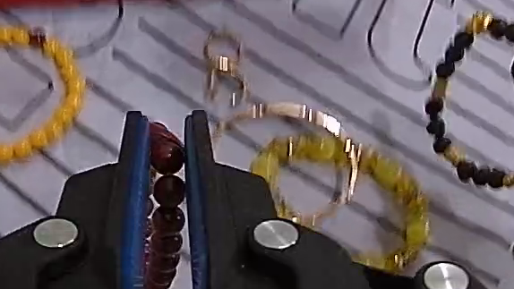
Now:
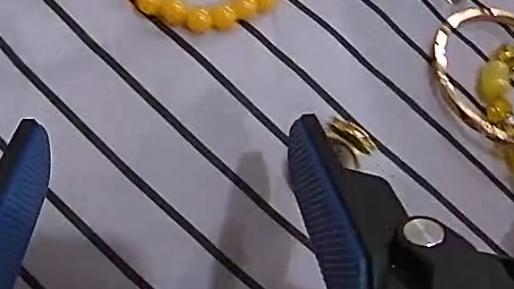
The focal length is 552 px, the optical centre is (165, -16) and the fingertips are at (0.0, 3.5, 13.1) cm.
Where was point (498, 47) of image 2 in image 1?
[270, 141]
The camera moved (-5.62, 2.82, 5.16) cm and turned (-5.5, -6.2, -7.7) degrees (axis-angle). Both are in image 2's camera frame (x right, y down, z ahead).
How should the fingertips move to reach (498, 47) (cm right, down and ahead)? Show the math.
Match in image 1: (270, 141)
Lens distortion: too large to triangulate
Depth ≈ 16.9 cm
Right of the camera ≈ 11.8 cm
Down from the camera ≈ 2.3 cm
From the fingertips = (right, down, depth) - fingertips = (11.8, 2.3, 16.9) - (0.0, 3.5, 13.1) = (11.8, -1.2, 3.8) cm
Between the fingers? no
